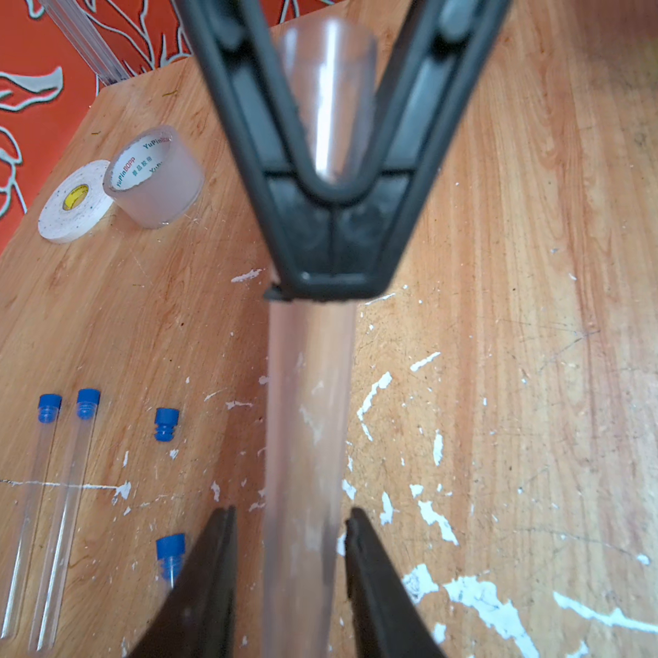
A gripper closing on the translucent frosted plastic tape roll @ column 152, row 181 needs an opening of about 0.087 m.
